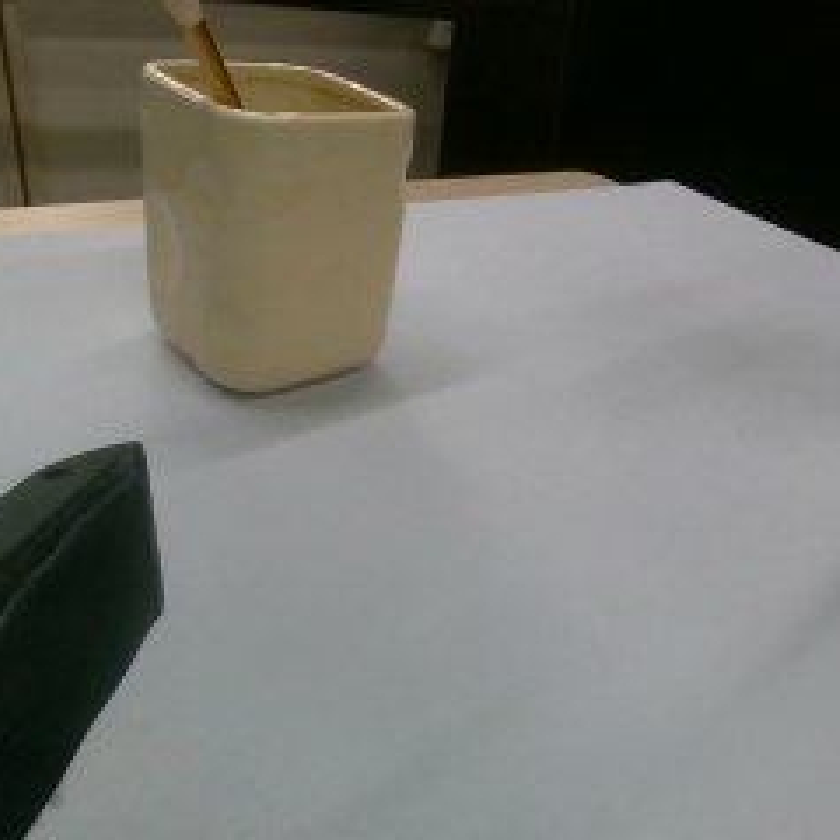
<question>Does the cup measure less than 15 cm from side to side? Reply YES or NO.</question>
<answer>YES.</answer>
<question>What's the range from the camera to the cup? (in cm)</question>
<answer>26.2 cm.</answer>
